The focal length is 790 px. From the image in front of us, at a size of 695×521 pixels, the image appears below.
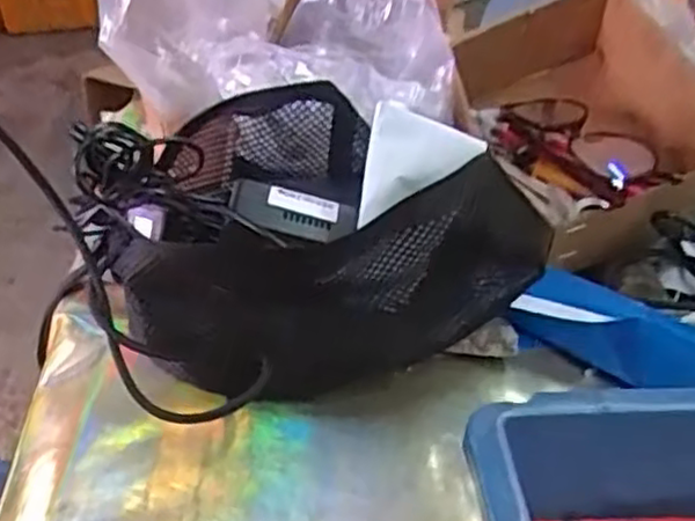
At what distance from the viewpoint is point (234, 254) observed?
40.9 centimetres

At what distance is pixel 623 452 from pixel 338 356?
146 mm

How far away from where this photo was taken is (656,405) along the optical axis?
1.102 feet

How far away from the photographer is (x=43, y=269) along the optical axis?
5.075 feet

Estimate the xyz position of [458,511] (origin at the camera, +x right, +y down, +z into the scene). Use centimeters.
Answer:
(5.2, 12.1, 37.4)

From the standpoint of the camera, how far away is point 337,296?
41.5cm

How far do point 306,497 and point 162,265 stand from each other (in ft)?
0.468

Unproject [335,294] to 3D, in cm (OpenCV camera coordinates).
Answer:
(-0.8, 1.9, 41.5)

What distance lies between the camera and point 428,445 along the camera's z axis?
411mm

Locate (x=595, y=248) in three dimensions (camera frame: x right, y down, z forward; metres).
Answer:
(0.142, -0.005, 0.487)

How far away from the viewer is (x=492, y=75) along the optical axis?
600 millimetres

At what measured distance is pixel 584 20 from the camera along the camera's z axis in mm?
537

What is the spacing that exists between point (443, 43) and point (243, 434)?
28.7cm

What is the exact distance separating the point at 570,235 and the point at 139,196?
0.829 feet

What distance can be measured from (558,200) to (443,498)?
0.765 ft

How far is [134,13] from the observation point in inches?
28.05

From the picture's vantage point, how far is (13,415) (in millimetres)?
1196

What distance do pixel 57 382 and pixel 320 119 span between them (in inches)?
9.15
